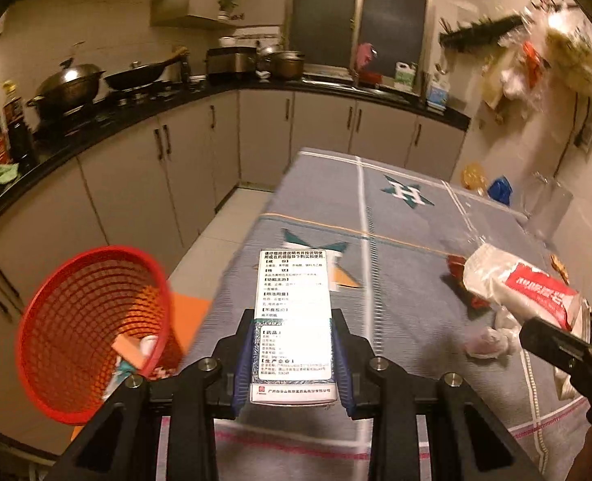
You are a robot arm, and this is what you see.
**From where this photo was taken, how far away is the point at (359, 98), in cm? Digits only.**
124.8

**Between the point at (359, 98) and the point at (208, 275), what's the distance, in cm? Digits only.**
127.7

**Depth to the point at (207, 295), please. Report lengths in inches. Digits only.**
42.3

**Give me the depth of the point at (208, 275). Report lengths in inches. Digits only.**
45.8

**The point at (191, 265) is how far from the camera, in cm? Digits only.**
120.0

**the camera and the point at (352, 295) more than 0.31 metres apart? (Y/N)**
N.

